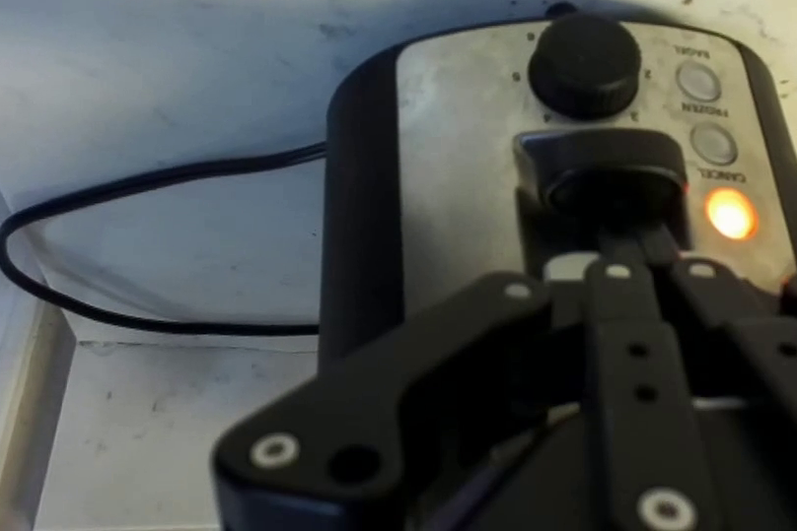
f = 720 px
Query: In the picture, would the orange light be moved right or left to get to the dark lever?
a. right b. left
Result: b. left
Query: Down or up in the picture: which way must the orange light go to end up at the round dial?
a. up b. down
Result: a. up
Query: Would a finger opening of 3 inches be too small for the round dial?
a. Yes b. No
Result: b. No
Query: Which side of the image would the orange light move toward on its way to the round dial, the left or the right?
a. left b. right
Result: a. left
